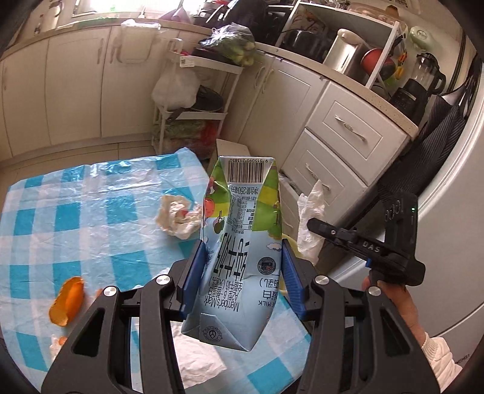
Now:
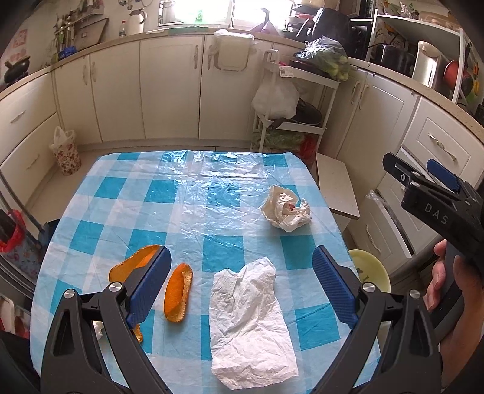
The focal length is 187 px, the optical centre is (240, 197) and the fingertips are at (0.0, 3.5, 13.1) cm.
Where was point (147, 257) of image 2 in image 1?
[71, 290]
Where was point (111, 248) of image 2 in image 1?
[41, 287]
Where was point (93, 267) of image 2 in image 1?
[34, 310]
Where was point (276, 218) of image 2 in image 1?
[170, 228]
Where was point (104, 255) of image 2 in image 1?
[39, 296]
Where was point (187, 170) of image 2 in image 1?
[86, 189]
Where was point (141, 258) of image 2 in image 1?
[67, 293]
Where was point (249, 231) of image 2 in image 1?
[149, 244]
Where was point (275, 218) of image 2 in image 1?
[170, 227]
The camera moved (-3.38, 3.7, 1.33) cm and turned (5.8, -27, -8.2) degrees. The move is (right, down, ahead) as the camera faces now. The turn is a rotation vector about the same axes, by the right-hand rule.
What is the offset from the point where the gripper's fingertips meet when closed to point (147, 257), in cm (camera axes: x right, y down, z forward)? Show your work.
Match in image 1: (71, 290)
Lens distortion: too large to triangulate
Depth ≈ 19.8 cm
Right of the camera ≈ -11.4 cm
Down from the camera ≈ 7.3 cm
From the fingertips = (right, down, depth) - fingertips = (-11.4, 7.3, 19.8) - (0.0, 3.5, 13.1) = (-11.4, 3.8, 6.7) cm
Would the fingertips close on that exact spot? no
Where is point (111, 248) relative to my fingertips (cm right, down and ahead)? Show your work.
Match in image 1: (41, 287)
Lens distortion: too large to triangulate
Depth ≈ 21.3 cm
Right of the camera ≈ -18.5 cm
Down from the camera ≈ 7.3 cm
From the fingertips = (right, down, depth) - fingertips = (-18.5, 7.3, 21.3) - (0.0, 3.5, 13.1) = (-18.5, 3.8, 8.2) cm
Would the fingertips close on that exact spot? no
